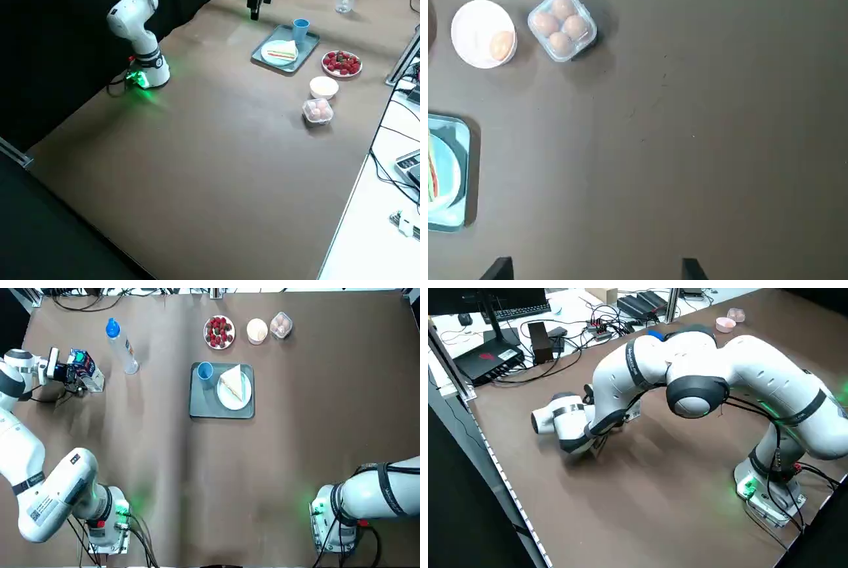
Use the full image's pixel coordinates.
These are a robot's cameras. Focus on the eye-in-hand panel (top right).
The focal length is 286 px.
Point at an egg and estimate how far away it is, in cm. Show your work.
Location: (501, 45)
Edges: (496, 60), (505, 30)
Size in pixels = sqrt((505 - 496)**2 + (60 - 30)**2) = 31 px
True size ~ 5.8 cm
Depth = focal length * true size / size in pixels = 286 * 5.8 / 31 = 53.5 cm
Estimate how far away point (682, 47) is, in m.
0.557
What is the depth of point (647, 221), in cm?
61.8
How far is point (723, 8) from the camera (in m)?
0.544
